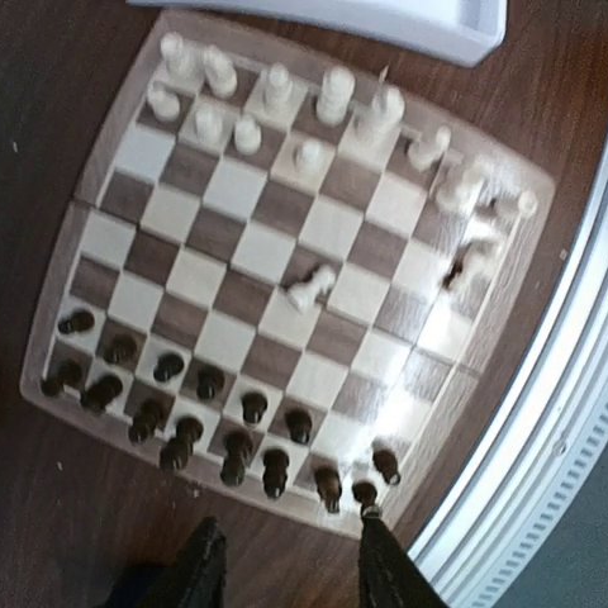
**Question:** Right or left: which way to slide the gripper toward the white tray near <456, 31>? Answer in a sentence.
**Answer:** Horizontally, the white tray is offset from the gripper to the right.

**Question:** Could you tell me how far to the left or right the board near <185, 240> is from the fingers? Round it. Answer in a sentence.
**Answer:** The left/right gap between the gripper fingers and the board measures 6 centimetres to the left.

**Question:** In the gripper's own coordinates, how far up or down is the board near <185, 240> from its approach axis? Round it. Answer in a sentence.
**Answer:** For the arm to point straight at the board near <185, 240>, its up/down shift in gripper coordinates is 3 centimetres up.

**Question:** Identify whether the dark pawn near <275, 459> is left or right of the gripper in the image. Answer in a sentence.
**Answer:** With respect to the fingers, the dark pawn near <275, 459> is located on the left.

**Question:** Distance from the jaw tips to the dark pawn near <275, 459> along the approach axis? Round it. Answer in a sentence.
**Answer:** The approach-axis offset between the TCP and the dark pawn near <275, 459> is 14 centimetres.

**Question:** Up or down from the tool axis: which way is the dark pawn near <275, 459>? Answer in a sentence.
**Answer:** For pointing at the dark pawn near <275, 459>, the required vertical shift in the gripper's own frame is down.

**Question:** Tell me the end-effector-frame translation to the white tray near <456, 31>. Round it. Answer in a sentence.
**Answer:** In the end effector's own frame, reaching the white tray near <456, 31> takes a move of 10 centimetres to the right, 16 centimetres up and 20 centimetres forward.

